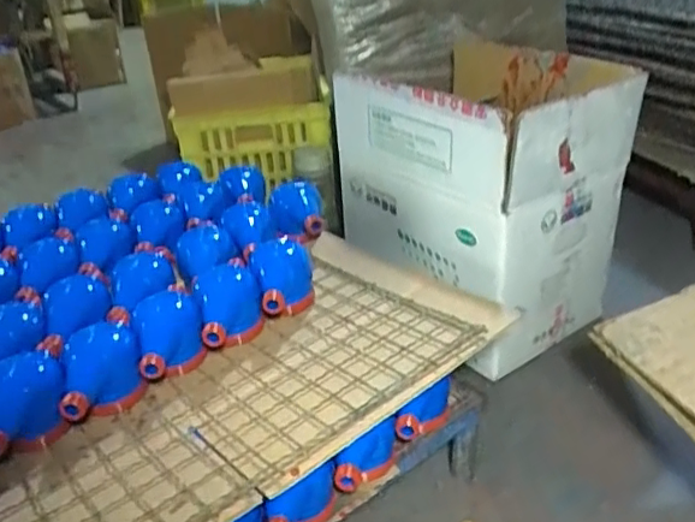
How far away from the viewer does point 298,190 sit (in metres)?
1.016

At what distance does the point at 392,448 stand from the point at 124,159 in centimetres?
179.5

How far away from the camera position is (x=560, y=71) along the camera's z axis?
112.7cm

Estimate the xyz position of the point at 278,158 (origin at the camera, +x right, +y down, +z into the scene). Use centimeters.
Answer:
(-15.3, -22.7, 147.6)

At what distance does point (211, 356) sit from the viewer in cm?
81.1

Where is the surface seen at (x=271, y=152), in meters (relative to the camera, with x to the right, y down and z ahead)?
(-0.165, -0.235, 1.441)

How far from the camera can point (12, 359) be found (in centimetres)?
72.4

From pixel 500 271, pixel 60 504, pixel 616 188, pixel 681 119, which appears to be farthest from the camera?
pixel 681 119

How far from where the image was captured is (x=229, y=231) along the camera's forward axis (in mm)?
964

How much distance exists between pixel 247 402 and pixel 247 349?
97mm

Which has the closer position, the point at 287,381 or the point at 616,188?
the point at 287,381

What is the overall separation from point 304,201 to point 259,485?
0.511 m

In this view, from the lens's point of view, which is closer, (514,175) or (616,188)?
(514,175)

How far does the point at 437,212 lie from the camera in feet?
3.431

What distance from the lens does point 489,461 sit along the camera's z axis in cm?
94.3

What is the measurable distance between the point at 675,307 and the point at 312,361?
0.481 metres

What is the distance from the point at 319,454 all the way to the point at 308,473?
0.020 meters

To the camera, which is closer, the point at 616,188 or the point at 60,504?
the point at 60,504

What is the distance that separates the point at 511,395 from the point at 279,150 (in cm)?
72.8

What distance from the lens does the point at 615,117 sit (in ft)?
3.200

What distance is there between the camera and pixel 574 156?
3.151ft

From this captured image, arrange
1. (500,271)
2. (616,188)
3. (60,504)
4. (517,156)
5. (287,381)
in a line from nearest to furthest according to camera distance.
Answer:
1. (60,504)
2. (287,381)
3. (517,156)
4. (500,271)
5. (616,188)

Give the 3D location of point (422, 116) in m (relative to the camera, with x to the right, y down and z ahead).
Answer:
(0.111, -0.214, 0.989)
